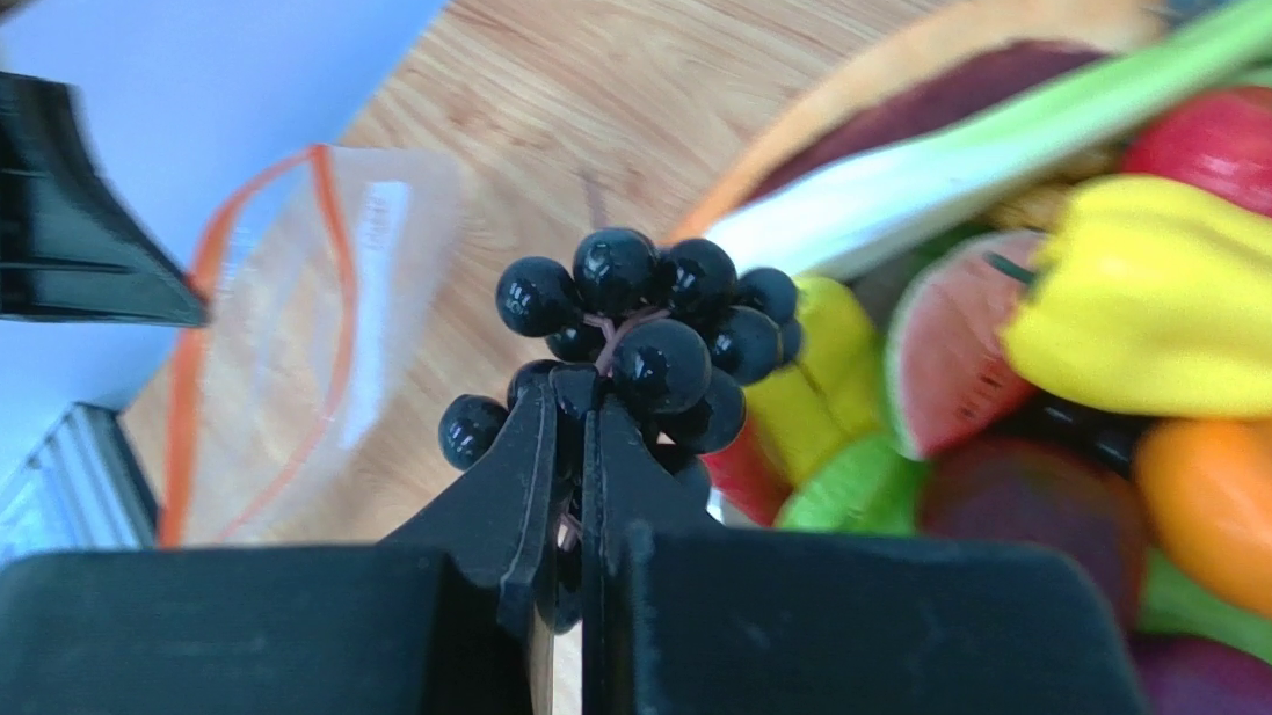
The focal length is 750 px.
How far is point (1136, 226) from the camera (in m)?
0.245
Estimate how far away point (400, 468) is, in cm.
54.7
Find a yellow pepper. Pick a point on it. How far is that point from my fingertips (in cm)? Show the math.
Where the fingertips would meet: at (564, 407), depth ≈ 14.9 cm
Yellow pepper: at (1162, 327), depth ≈ 23.8 cm
Forward = object depth - fingertip depth = 23.8 - 14.9 = 8.9 cm
Right of the fingertips ≈ 19.2 cm
Down from the fingertips ≈ -1.5 cm
Straight-line distance = √(forward² + right² + down²) = √(8.9² + 19.2² + (-1.5)²) = 21.2 cm
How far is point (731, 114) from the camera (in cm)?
51.1
